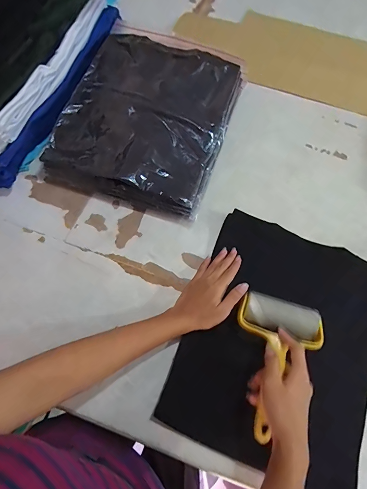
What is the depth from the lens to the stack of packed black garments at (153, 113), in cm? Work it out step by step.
Opposite edges: (177, 38), (115, 198)
True size across the view ~ 33.8 cm
Size in the image = sqrt((177 - 115)**2 + (198 - 38)**2) = 172 px
Focal length ~ 300 px
Depth = focal length * true size / size in the image = 300 * 33.8 / 172 = 59.0 cm
